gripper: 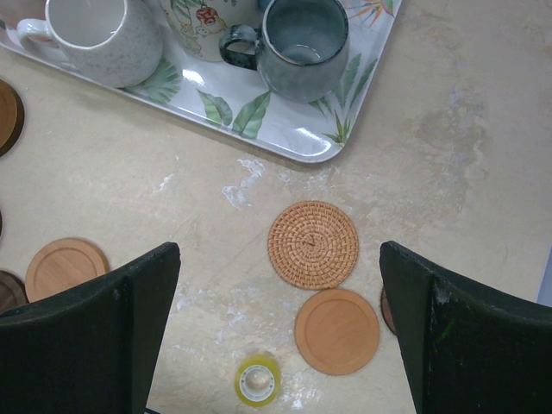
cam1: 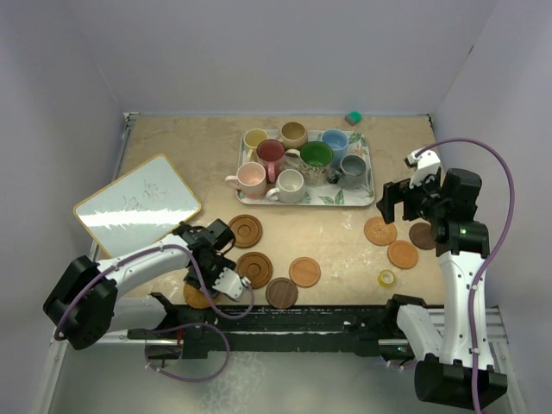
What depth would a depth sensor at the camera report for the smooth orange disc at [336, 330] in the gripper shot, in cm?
Approx. 36.2 centimeters

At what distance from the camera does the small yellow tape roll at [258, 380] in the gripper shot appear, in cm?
Approx. 35.5 centimeters

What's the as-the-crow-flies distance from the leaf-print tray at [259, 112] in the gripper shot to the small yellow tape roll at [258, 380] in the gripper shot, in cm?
Approx. 29.3 centimeters

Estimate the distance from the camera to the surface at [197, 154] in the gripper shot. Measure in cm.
Approx. 39.0 centimeters

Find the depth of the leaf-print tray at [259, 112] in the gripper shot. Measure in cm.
Approx. 39.0 centimeters

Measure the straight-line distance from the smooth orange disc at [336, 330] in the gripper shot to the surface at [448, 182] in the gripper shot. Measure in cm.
Approx. 21.0 centimeters

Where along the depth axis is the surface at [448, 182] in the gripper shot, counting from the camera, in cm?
Approx. 38.6 centimeters

